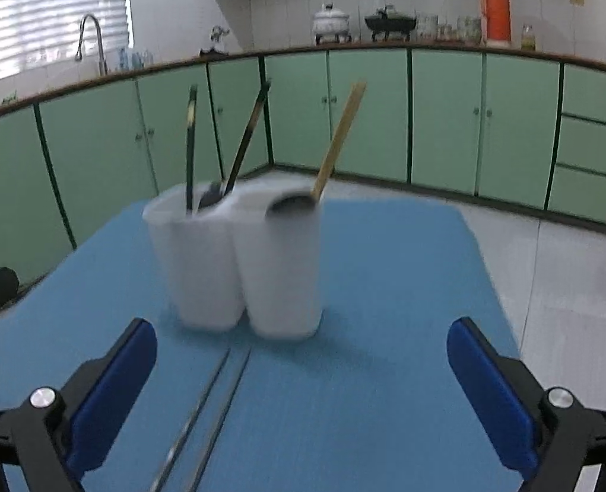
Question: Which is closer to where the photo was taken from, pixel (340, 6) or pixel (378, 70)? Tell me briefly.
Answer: Comparing pixel (340, 6) and pixel (378, 70), the smaller distance from the camera belongs to pixel (378, 70).

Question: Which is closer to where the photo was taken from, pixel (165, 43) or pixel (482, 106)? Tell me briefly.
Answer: Comparing pixel (165, 43) and pixel (482, 106), the smaller distance from the camera belongs to pixel (482, 106).

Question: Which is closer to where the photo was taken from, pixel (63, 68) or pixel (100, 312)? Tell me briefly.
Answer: Comparing pixel (63, 68) and pixel (100, 312), the smaller distance from the camera belongs to pixel (100, 312).

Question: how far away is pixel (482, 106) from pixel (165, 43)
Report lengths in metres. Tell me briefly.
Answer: Pixel (165, 43) and pixel (482, 106) sit about 1.87 m from each other.

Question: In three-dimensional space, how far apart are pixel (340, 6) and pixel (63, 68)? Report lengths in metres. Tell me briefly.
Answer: Straight-line distance, pixel (340, 6) to pixel (63, 68): 1.74 m.

